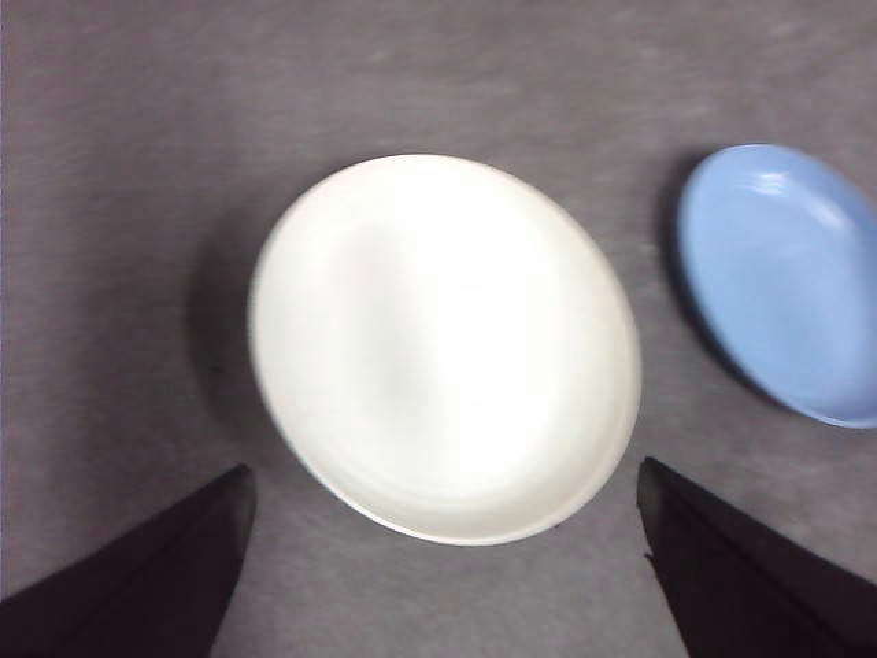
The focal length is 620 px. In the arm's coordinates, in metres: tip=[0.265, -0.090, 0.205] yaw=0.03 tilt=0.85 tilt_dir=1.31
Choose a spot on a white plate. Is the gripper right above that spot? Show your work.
White plate: at (446, 347)
Going straight down, the gripper lands at: (324, 565)
Gap right in the picture ≈ 0.055 m
Gap up in the picture ≈ 0.110 m
Picture right, in the arm's axes = (cos(yaw), sin(yaw)) = (cos(0.03), sin(0.03)) = (1.000, 0.030)
Picture up, in the arm's axes = (-sin(yaw), cos(yaw)) = (-0.030, 1.000)
Move = gap right × picture right + gap up × picture up = 0.055 × (1.000, 0.030) + 0.110 × (-0.030, 1.000) = (0.052, 0.112) m
Goal = tip + move = (0.265, -0.090) + (0.052, 0.112) = (0.317, 0.022) m
Length of the move = √(0.052² + 0.112²) = 0.123 m
Lined up (within 0.02 m)? 0.123 ≥ 0.02, so no
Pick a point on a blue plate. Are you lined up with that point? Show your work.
Blue plate: at (788, 281)
Going straight down, the gripper lands at: (324, 565)
Gap right in the picture ≈ 0.304 m
Gap up in the picture ≈ 0.191 m
Picture right, in the arm's axes = (cos(yaw), sin(yaw)) = (cos(0.03), sin(0.03)) = (1.000, 0.030)
Picture up, in the arm's axes = (-sin(yaw), cos(yaw)) = (-0.030, 1.000)
Move = gap right × picture right + gap up × picture up = 0.304 × (1.000, 0.030) + 0.191 × (-0.030, 1.000) = (0.298, 0.200) m
Goal = tip + move = (0.265, -0.090) + (0.298, 0.200) = (0.563, 0.110) m
Length of the move = √(0.298² + 0.200²) = 0.359 m
Lined up (within 0.02 m)? 0.359 ≥ 0.02, so no
